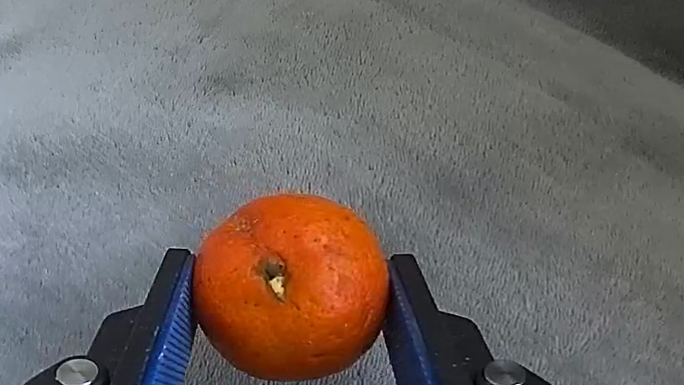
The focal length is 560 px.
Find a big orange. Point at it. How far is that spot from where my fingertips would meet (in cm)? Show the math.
Where the fingertips would meet: pixel (287, 280), depth ≈ 12.9 cm
Big orange: pixel (291, 280), depth ≈ 10.2 cm
Forward = object depth − fingertip depth = 10.2 − 12.9 = -2.7 cm
Right of the fingertips ≈ 0.0 cm
Down from the fingertips ≈ -0.8 cm
Total distance = √(forward² + right² + down²) = √((-2.7)² + 0.0² + (-0.8)²) = 2.8 cm
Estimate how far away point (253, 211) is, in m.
0.12
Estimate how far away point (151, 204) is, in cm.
16.8
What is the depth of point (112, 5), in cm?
22.1
